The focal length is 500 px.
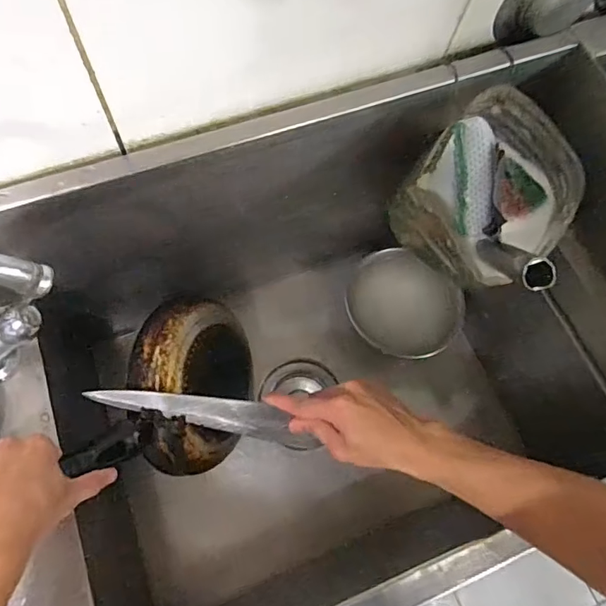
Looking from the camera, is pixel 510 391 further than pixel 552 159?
Yes

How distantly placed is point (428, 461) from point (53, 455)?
1.027 ft

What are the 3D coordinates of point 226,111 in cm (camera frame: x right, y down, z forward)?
(-6.3, -15.8, 39.6)

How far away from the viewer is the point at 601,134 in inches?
18.63

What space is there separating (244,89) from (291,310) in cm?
39.4

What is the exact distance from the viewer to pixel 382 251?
2.190 ft

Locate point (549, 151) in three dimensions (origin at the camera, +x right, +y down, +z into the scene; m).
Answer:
(0.222, -0.138, 0.454)

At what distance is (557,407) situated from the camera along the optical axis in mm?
582

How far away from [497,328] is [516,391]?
0.258 feet

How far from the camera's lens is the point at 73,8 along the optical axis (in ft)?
0.855

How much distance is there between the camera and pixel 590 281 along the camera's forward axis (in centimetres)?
54.6

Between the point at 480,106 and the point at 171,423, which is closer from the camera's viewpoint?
the point at 480,106

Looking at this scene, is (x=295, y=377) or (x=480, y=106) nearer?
(x=480, y=106)

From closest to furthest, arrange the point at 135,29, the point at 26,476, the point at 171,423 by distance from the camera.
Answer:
the point at 135,29
the point at 26,476
the point at 171,423

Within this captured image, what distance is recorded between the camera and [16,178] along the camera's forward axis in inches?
14.50

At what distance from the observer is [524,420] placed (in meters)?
0.639

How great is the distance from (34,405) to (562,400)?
542 mm

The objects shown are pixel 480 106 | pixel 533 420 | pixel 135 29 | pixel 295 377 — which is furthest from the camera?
pixel 295 377

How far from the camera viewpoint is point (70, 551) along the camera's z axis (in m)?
0.424

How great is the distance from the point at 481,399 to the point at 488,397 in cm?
1.2

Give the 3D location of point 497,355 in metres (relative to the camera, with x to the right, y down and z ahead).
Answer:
(0.245, 0.065, 0.657)

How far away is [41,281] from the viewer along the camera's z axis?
0.850 ft

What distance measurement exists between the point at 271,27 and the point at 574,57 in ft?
0.997
